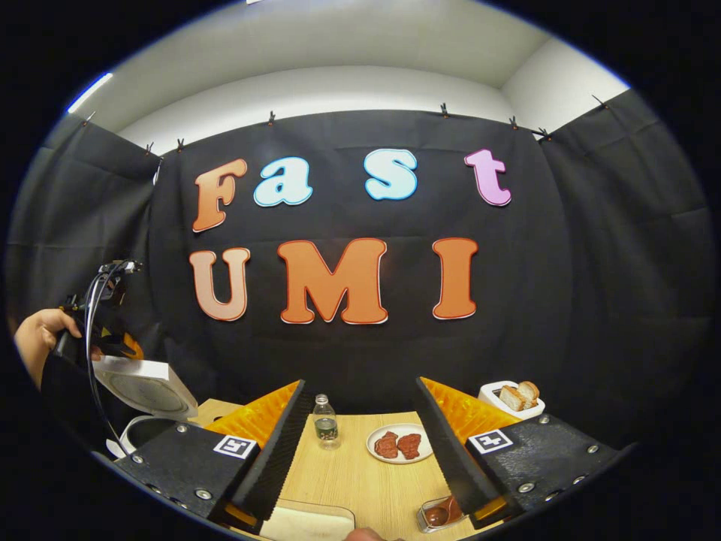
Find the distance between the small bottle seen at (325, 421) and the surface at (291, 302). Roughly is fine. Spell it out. Eighteen inches.
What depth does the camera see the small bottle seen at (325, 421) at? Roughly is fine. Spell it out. Nineteen inches.
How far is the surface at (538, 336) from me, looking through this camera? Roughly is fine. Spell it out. Twenty-nine inches.
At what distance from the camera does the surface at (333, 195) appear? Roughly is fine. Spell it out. Thirty-one inches.
